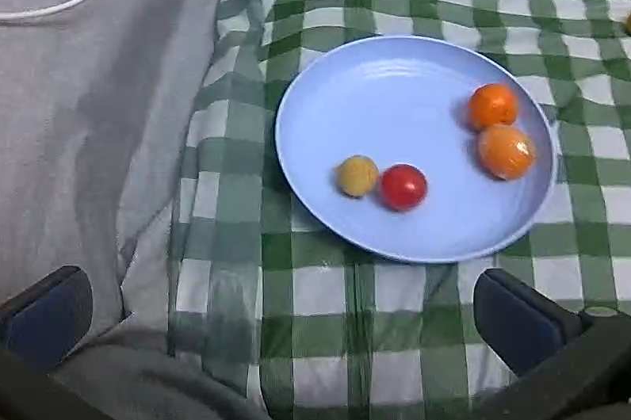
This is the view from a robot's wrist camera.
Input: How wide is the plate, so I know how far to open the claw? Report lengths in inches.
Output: approximately 7.7 inches
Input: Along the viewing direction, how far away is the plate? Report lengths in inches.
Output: approximately 17.3 inches
